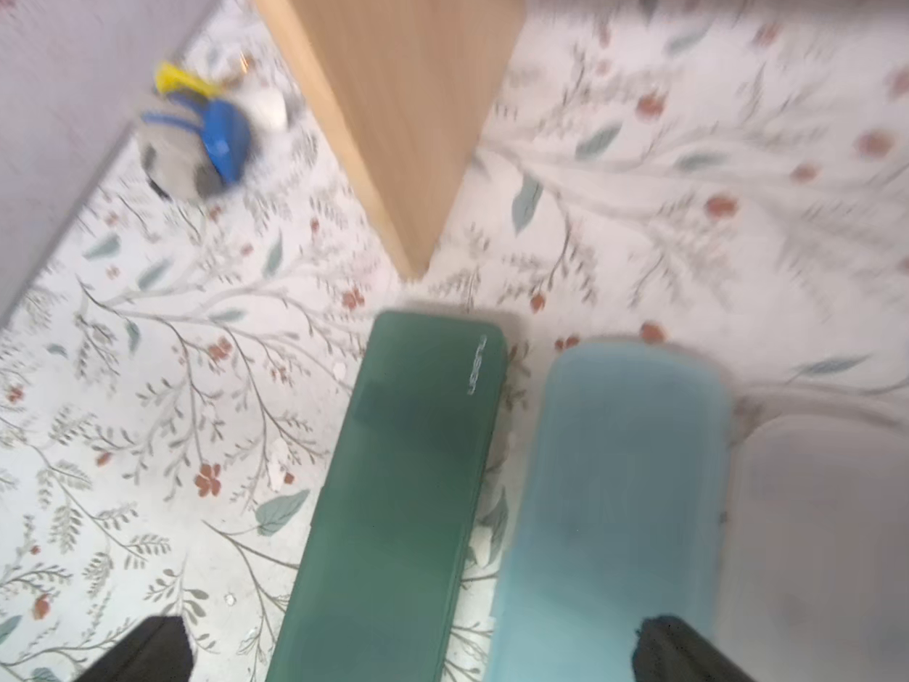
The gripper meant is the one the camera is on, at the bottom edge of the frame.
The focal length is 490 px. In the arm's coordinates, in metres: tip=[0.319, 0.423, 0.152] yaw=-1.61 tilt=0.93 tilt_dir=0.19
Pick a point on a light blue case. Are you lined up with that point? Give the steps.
Light blue case: pixel (614, 551)
Going straight down, the gripper lands at: (501, 627)
Error right in the picture ≈ 0.050 m
Error up in the picture ≈ 0.028 m
Picture right, in the arm's axes = (cos(yaw), sin(yaw)) = (cos(-1.61), sin(-1.61)) = (-0.039, -0.999)
Picture up, in the arm's axes = (-sin(yaw), cos(yaw)) = (0.999, -0.039)
Move = error right × picture right + error up × picture up = 0.050 × (-0.039, -0.999) + 0.028 × (0.999, -0.039) = (0.026, -0.051) m
New position = tip + move = (0.319, 0.423) + (0.026, -0.051) = (0.345, 0.372) m
Length of the move = √(0.026² + (-0.051)²) = 0.057 m
Lined up (within 0.02 m)? 0.057 ≥ 0.02, so no
